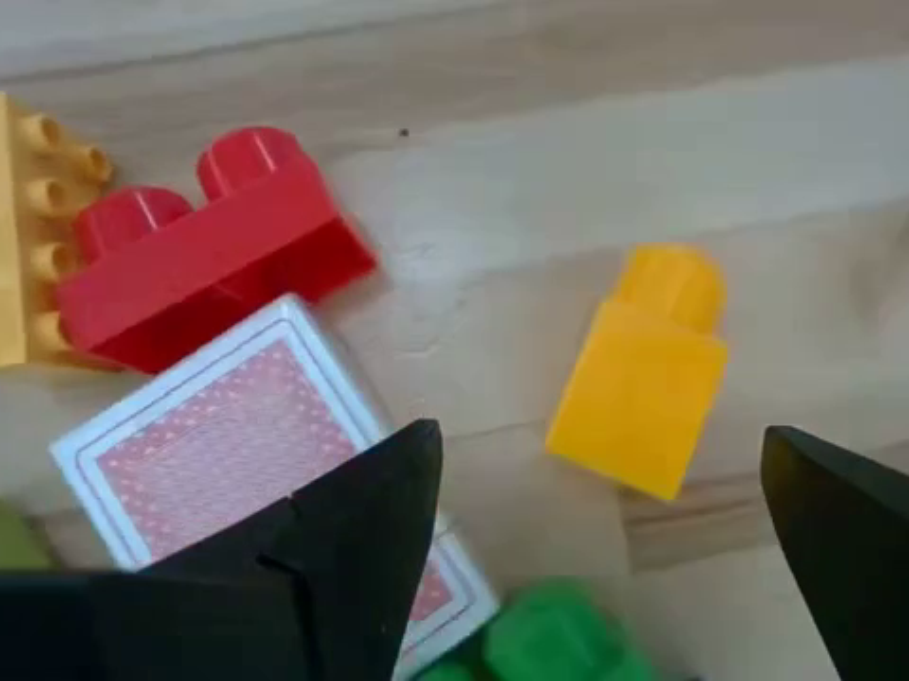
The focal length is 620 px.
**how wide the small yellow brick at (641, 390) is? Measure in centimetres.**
approx. 3.1 centimetres

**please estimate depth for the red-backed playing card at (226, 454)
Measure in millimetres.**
approx. 141 millimetres

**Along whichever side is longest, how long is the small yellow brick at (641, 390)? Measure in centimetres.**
approx. 5.7 centimetres

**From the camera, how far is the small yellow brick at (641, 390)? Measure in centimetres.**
approx. 13.4 centimetres

